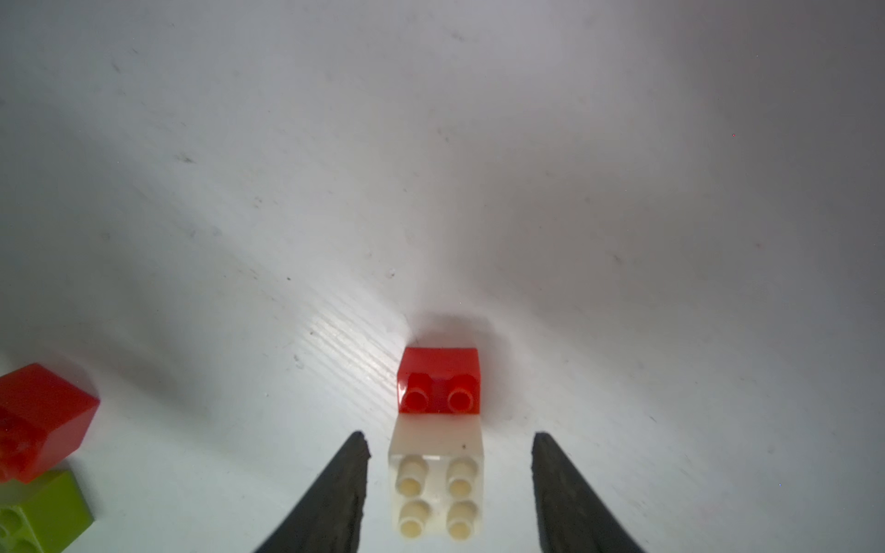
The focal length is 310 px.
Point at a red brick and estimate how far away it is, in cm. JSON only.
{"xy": [438, 379], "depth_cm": 11.3}
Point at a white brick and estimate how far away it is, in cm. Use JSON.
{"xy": [435, 488], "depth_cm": 10.3}
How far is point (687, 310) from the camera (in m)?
0.13
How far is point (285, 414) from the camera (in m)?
0.14
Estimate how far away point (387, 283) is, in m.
0.12
